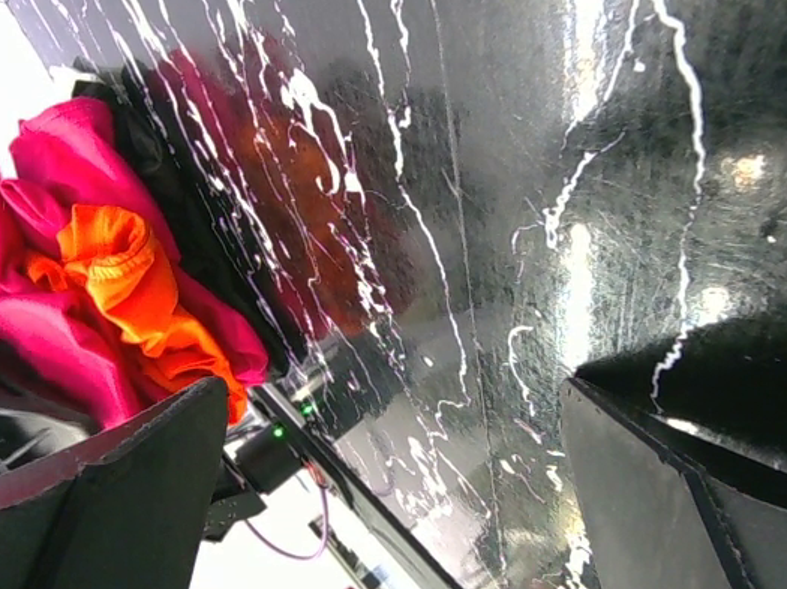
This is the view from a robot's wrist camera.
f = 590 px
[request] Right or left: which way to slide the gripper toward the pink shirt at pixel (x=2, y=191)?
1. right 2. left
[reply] 2
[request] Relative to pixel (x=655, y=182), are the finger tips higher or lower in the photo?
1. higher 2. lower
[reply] 2
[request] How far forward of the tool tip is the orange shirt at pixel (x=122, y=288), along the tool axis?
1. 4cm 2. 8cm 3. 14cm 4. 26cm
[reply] 3
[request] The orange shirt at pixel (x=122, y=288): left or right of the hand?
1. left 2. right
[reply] 1
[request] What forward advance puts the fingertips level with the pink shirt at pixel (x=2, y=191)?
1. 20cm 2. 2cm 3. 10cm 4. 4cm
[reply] 1
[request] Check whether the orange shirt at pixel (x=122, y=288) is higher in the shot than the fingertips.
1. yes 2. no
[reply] 1
